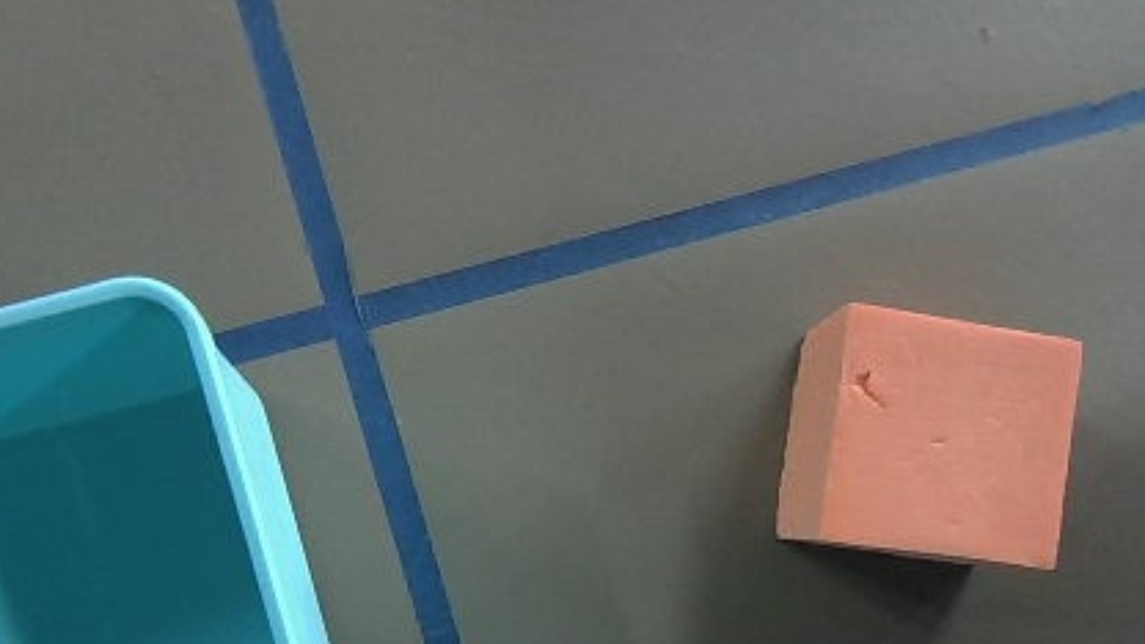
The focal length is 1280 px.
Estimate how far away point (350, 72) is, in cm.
36.3
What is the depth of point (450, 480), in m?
0.366
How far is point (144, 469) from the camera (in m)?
0.354
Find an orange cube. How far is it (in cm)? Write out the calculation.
Location: (931, 425)
Opposite edges: (790, 416), (1068, 454)
Size in pixels = √((1068 − 790)² + (454 − 416)²) = 281 px
Physical size ≈ 7.7 cm
Depth = focal length × physical size / size in pixels = 1280 × 7.7 / 281 = 35.1 cm
